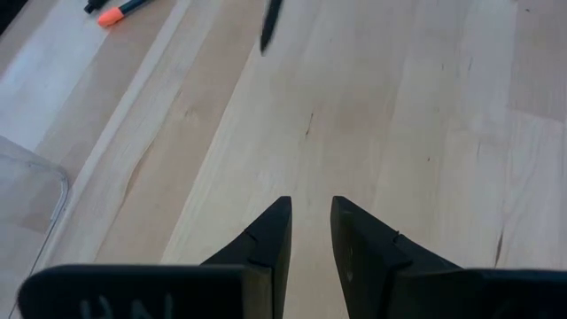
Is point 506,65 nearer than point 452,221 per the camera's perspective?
No

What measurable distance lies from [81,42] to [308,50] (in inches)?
8.69

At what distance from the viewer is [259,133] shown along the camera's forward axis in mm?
245

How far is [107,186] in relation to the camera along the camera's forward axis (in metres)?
0.232

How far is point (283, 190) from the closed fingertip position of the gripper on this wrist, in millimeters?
120

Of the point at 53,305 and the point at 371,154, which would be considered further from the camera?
the point at 371,154

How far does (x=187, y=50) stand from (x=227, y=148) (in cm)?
10.9

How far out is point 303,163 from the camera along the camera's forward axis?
23.6 cm

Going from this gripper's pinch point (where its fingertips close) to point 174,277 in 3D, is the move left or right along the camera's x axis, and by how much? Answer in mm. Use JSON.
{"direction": "left", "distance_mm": 24}

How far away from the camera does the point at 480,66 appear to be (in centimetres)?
26.3

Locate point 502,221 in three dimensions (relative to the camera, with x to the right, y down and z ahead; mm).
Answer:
(167, 46, 219)

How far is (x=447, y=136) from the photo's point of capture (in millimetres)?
241

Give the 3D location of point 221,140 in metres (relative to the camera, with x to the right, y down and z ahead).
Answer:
(-0.055, -0.018, 0.243)

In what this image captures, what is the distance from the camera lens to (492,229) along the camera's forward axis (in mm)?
217

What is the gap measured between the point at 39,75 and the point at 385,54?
1.065ft

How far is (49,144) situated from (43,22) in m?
0.137

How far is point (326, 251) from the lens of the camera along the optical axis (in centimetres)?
21.4

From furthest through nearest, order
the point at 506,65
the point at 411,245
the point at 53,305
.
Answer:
the point at 506,65 → the point at 411,245 → the point at 53,305

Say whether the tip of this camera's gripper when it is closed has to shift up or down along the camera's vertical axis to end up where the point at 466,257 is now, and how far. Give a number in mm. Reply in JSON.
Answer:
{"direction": "down", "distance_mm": 52}

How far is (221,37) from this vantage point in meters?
0.277

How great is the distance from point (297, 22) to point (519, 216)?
25.5 centimetres

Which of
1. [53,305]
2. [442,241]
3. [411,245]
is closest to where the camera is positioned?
[53,305]

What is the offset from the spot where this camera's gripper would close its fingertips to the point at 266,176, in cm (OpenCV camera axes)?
(-2.6, -0.7, 12.3)

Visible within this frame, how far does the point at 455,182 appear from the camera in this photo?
229 millimetres

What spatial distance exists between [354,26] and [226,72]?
133mm

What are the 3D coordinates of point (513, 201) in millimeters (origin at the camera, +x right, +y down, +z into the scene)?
(179, 31, 224)

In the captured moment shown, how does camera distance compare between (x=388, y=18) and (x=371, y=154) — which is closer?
(x=371, y=154)
